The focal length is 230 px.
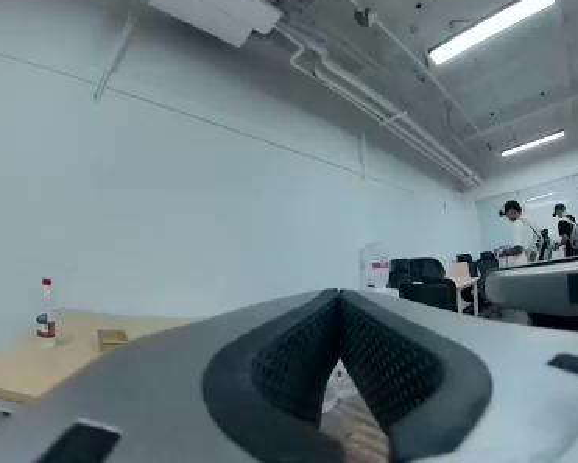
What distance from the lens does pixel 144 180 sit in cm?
148.9

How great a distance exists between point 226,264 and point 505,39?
431.8cm

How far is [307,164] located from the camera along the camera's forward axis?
225.0 centimetres

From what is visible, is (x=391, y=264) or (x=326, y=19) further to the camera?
(x=391, y=264)

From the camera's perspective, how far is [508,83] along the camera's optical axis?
236.1 cm

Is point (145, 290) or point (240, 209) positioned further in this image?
point (240, 209)

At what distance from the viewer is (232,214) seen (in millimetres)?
1816

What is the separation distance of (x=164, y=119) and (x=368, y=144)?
2443 millimetres

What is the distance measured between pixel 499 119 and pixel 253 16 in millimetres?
4989

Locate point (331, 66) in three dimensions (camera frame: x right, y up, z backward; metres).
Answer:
(0.329, 1.465, -1.737)

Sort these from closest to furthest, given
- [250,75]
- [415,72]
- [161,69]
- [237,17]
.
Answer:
[237,17] → [161,69] → [250,75] → [415,72]

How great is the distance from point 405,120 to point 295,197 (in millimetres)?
1712

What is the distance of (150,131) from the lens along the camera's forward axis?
4.944 feet

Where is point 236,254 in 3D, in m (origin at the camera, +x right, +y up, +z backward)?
(-0.392, -0.177, -1.804)

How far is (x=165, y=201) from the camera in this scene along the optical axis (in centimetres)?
156.4

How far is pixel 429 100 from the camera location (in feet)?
10.38

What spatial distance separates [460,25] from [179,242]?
3.72m

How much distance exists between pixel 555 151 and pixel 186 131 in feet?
21.56

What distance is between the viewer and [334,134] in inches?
100.07

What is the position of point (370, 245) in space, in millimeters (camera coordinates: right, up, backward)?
(834, -167, -2389)

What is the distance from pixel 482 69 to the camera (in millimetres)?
2271

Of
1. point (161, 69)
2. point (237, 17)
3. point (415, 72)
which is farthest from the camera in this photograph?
point (415, 72)
